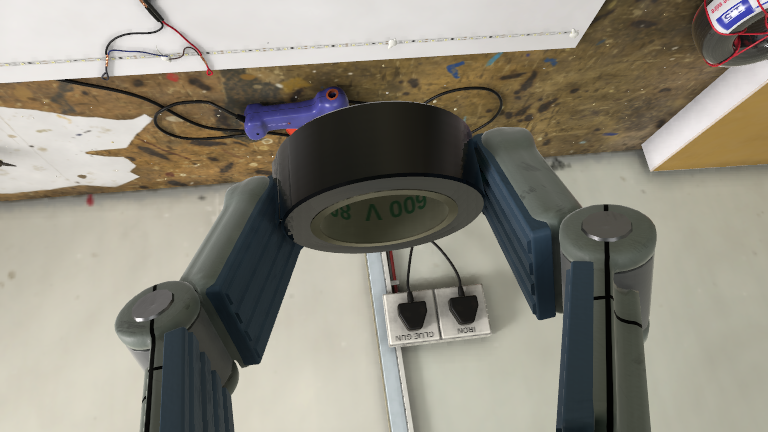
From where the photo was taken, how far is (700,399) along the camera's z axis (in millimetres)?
905

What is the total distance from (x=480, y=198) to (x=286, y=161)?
0.147 ft

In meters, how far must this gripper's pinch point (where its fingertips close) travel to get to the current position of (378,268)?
0.815

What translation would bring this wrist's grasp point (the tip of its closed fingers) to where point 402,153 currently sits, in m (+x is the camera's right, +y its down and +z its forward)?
(0.004, -0.012, -0.019)

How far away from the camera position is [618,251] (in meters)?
0.082

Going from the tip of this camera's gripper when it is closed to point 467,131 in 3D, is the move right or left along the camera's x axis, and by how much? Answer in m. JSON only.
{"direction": "right", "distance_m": 0.020}

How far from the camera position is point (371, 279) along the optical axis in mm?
928

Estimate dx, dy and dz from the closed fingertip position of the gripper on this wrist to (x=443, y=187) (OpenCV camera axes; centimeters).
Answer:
(1.3, -0.6, -1.3)

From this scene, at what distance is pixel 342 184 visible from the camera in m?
0.107

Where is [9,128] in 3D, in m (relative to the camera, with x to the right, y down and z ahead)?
(-0.526, -0.123, 0.747)

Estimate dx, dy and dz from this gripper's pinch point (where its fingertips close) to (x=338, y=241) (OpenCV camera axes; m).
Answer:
(-0.011, 0.007, 0.010)

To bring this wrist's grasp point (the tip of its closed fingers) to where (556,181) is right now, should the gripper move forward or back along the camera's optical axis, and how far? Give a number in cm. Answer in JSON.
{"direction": "back", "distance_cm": 2.3}

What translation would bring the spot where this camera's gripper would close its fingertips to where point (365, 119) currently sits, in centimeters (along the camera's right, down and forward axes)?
(-0.4, -2.0, -1.7)

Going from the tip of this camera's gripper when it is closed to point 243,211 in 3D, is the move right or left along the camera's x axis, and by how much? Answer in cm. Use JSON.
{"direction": "left", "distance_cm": 3.1}

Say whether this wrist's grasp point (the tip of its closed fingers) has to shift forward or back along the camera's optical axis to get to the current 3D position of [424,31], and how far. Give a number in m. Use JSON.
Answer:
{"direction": "forward", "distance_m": 0.524}

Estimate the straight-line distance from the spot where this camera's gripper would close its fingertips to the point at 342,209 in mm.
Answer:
18

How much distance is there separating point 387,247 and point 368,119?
0.155 feet

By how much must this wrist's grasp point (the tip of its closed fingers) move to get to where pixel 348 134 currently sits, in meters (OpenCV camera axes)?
(-0.007, -0.016, -0.017)

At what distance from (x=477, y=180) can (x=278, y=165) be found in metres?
0.046

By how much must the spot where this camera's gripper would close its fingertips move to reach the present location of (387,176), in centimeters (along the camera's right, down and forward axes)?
(0.1, -0.7, -2.1)
